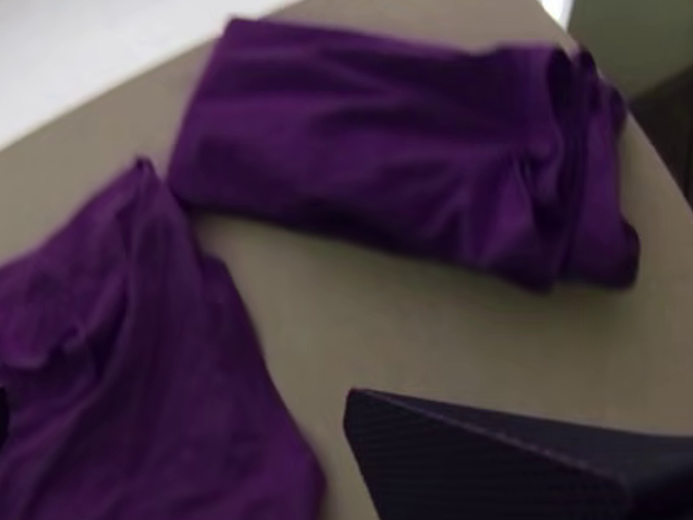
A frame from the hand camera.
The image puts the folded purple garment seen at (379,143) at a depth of 0.360 metres.
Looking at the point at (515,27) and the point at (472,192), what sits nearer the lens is the point at (472,192).
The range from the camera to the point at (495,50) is 0.359 metres.
